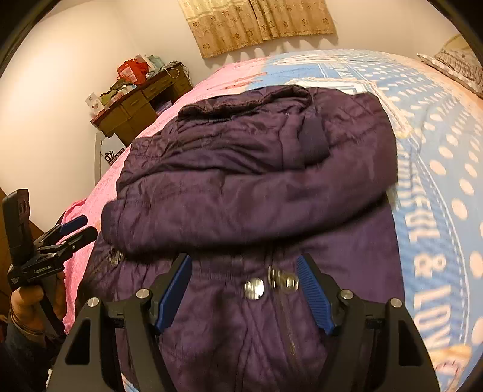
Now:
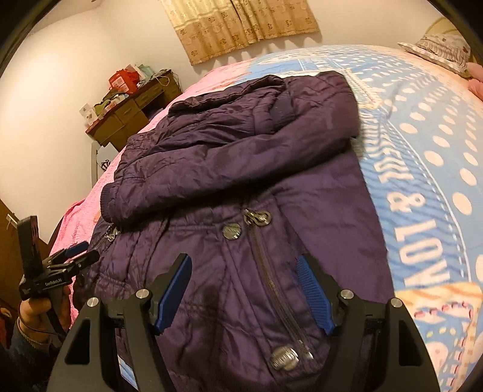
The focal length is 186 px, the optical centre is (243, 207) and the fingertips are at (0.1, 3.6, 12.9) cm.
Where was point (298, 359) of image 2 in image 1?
out of view
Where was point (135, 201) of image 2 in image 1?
[140, 235]
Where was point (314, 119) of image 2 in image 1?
[354, 162]
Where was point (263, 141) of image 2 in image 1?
[297, 188]
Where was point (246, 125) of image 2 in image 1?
[273, 155]
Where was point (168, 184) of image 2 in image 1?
[180, 225]
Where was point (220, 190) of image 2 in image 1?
[242, 245]
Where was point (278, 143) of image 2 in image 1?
[314, 193]
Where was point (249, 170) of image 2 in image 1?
[279, 225]
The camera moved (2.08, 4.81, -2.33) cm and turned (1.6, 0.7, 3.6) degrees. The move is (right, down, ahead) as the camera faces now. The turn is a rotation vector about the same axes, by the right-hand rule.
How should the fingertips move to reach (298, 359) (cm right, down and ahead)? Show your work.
Same point in image 1: out of view, so can't triangulate
Depth by eye ≈ 7.4 cm
Right of the camera ≈ 3.1 cm
Down from the camera ≈ 8.5 cm
From the fingertips = (right, down, depth) - fingertips = (3.1, 8.5, 7.4) - (0.1, 3.6, 12.9) = (3.0, 4.9, -5.5) cm
Is that point where the fingertips would close? no
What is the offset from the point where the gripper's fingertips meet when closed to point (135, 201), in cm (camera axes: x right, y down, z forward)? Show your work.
Same point in image 1: (140, 235)
Lens distortion: too large to triangulate
Depth by eye ≈ 19.6 cm
Right of the camera ≈ -13.0 cm
Down from the camera ≈ -0.7 cm
From the fingertips = (right, down, depth) - fingertips = (-13.0, -0.7, 19.6) - (0.1, 3.6, 12.9) = (-13.1, -4.3, 6.7) cm
Is that point where the fingertips would close? no
